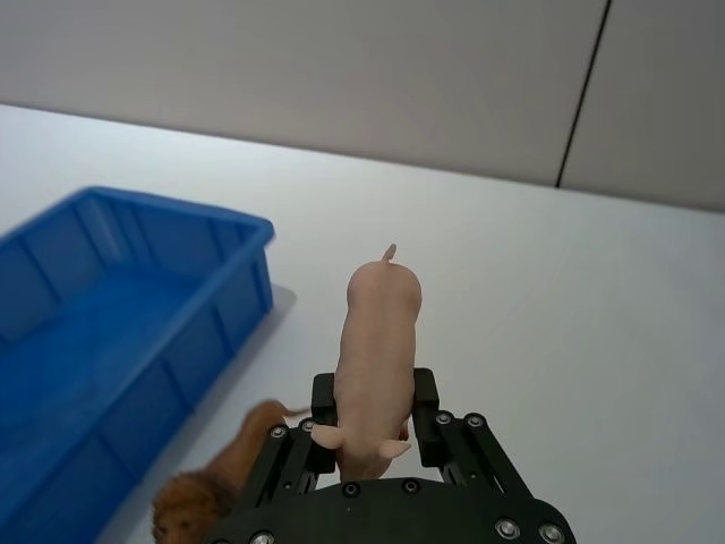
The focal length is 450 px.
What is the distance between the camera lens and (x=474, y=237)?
16.31 inches

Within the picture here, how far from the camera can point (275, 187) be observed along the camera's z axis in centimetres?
49.2

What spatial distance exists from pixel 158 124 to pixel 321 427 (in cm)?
61.1

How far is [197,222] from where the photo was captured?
33.2 cm

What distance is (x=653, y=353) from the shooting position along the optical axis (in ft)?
1.007

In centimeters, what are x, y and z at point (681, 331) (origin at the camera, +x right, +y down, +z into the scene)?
(23.3, 4.3, 32.0)

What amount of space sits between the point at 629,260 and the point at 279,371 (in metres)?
0.308

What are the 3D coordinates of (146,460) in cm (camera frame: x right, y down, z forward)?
(-11.9, 10.5, 24.7)

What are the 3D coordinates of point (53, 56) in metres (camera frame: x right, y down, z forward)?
(-0.427, -0.303, 0.617)

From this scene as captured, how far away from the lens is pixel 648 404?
10.89 inches

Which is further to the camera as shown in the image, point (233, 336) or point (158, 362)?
point (233, 336)

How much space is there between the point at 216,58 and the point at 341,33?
0.167 meters

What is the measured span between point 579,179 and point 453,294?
0.223 meters

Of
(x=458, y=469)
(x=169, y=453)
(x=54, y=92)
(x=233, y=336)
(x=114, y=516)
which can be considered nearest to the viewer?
(x=458, y=469)

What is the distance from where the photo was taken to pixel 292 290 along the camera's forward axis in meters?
0.366

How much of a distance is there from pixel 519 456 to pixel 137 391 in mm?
211

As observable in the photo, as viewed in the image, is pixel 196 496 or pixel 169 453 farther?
pixel 169 453

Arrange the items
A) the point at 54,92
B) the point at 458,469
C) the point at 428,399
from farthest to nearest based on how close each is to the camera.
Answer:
the point at 54,92 → the point at 428,399 → the point at 458,469

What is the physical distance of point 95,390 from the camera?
0.964 feet

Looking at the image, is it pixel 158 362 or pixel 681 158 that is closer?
pixel 158 362

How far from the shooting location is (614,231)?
414mm

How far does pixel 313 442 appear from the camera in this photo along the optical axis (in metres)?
0.142

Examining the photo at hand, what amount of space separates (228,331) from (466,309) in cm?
17.7
